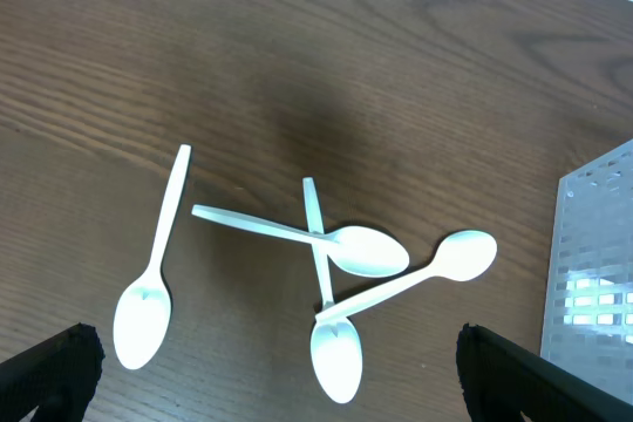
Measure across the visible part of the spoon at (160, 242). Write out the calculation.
Actual size ~ 17.1 cm
Endpoints: (129, 368), (184, 145)
Size in pixels = sqrt((184 - 129)**2 + (368 - 145)**2) = 230 px
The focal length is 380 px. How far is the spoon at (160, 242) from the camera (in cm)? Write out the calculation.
Depth = focal length * actual size / size in pixels = 380 * 17.1 / 230 = 28.3 cm
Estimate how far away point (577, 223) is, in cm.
30.5
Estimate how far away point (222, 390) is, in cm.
26.3
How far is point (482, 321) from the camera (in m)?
0.297
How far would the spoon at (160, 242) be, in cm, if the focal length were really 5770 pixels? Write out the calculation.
Depth = focal length * actual size / size in pixels = 5770 * 17.1 / 230 = 429.0 cm
